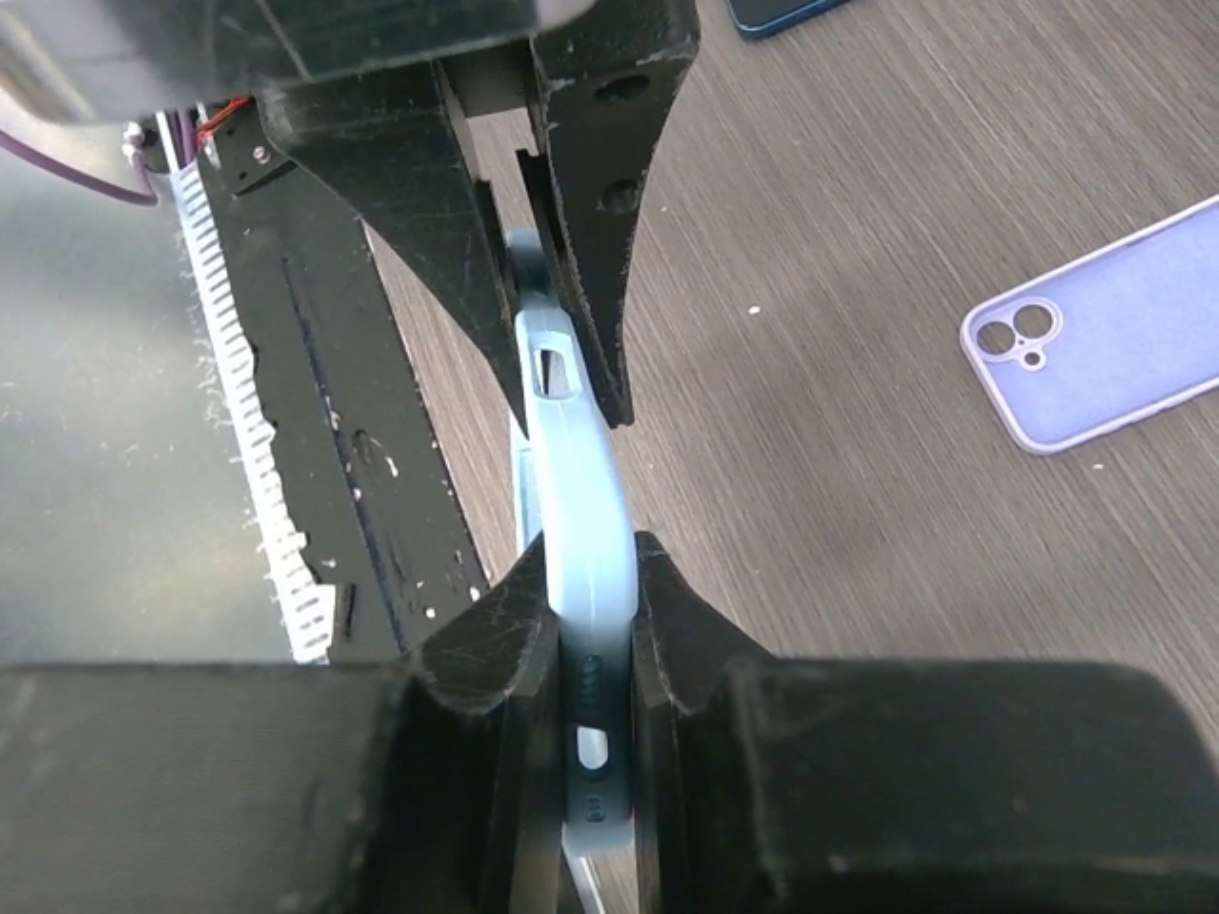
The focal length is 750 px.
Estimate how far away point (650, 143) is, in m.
0.11
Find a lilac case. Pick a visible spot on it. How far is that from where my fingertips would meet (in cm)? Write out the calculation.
Where the fingertips would meet: at (598, 546), depth ≈ 14.9 cm
Lilac case: at (1107, 341), depth ≈ 33.0 cm
Ahead = object depth - fingertip depth = 33.0 - 14.9 = 18.1 cm
Right of the fingertips ≈ 22.4 cm
Down from the fingertips ≈ -6.9 cm
Distance = √(ahead² + right² + down²) = √(18.1² + 22.4² + (-6.9)²) = 29.6 cm
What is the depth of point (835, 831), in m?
0.03
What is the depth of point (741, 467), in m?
0.37
